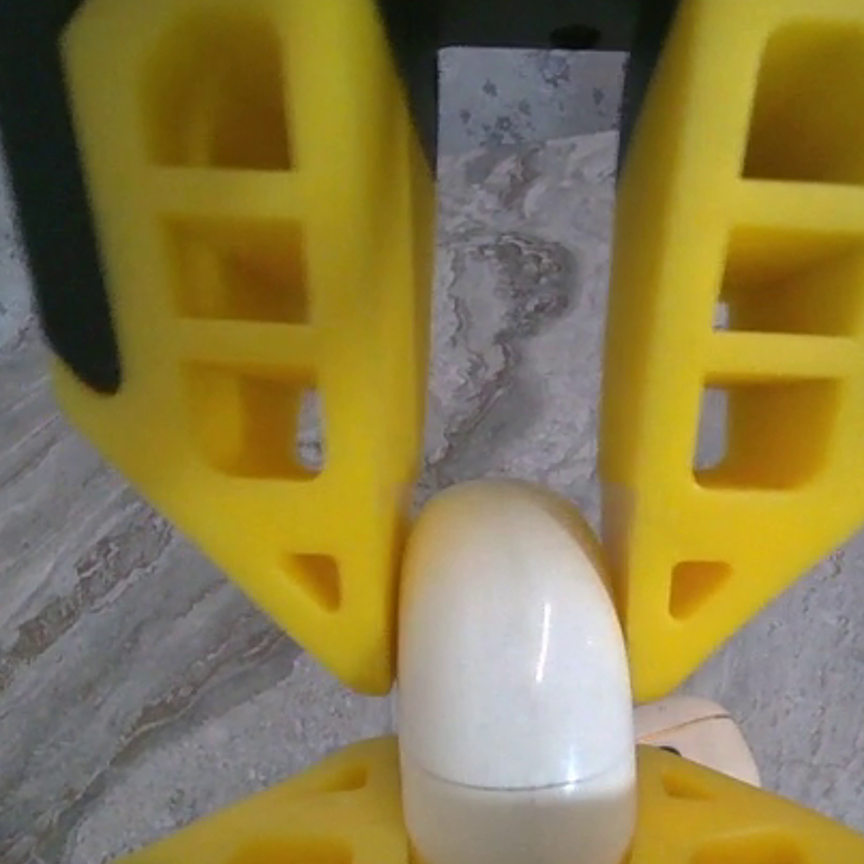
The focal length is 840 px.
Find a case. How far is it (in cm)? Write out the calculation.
Location: (515, 687)
Endpoints: (397, 732), (633, 732)
Apparent size = 633 - 397 = 236 px
Real size ≈ 1.9 cm
Depth = focal length * real size / apparent size = 840 * 1.9 / 236 = 6.8 cm
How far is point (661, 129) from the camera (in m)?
0.06
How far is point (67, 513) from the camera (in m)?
0.45
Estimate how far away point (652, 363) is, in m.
0.06
